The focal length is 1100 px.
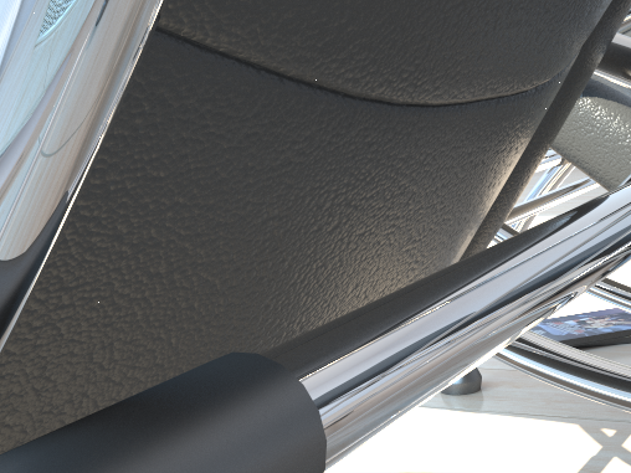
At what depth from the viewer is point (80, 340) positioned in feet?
1.11

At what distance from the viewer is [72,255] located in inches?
12.4

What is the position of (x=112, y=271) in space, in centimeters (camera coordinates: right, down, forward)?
(-6, 1, 33)

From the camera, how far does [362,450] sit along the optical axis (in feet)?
5.65

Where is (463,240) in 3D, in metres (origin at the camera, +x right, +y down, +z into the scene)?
(0.08, 0.00, 0.58)

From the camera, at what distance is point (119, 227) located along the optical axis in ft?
1.05

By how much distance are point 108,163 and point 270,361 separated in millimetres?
121

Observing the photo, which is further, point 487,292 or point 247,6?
point 247,6

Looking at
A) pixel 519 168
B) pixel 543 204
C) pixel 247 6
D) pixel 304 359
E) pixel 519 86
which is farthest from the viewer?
pixel 543 204

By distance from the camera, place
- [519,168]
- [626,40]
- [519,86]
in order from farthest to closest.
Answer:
1. [626,40]
2. [519,168]
3. [519,86]

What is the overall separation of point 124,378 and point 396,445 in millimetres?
1406

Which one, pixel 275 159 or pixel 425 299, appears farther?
pixel 275 159

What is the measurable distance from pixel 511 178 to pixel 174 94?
0.46 m

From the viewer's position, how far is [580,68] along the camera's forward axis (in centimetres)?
70

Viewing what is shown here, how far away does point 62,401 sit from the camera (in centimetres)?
35

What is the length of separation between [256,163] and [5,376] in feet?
0.33

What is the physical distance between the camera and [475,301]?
10.6 inches

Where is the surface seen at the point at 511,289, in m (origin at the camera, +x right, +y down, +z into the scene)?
(0.05, 0.01, 0.29)

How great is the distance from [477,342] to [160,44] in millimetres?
113

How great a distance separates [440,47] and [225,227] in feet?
0.32

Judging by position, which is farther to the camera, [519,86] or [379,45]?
[519,86]

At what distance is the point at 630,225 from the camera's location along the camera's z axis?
0.38 m

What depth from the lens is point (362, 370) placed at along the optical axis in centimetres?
22
